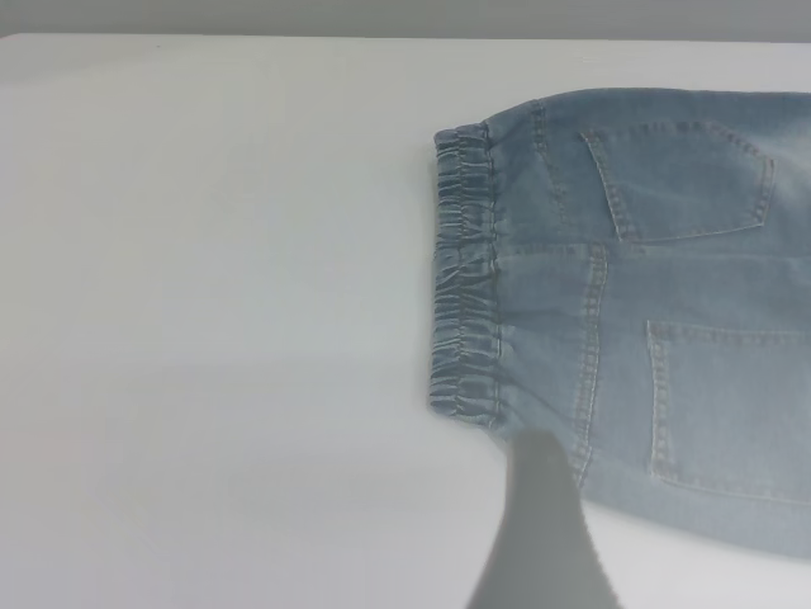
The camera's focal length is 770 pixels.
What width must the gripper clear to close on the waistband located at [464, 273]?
41 mm wide.
